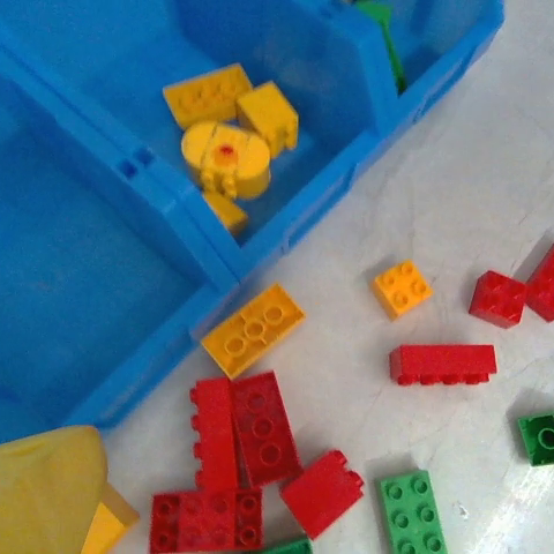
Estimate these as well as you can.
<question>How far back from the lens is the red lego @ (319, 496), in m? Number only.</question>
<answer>0.259</answer>
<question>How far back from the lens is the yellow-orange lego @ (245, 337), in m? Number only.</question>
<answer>0.297</answer>
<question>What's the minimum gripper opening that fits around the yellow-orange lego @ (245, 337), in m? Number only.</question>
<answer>0.033</answer>
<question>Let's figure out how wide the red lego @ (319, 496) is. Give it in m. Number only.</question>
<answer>0.040</answer>
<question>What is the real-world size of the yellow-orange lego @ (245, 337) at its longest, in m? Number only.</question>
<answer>0.063</answer>
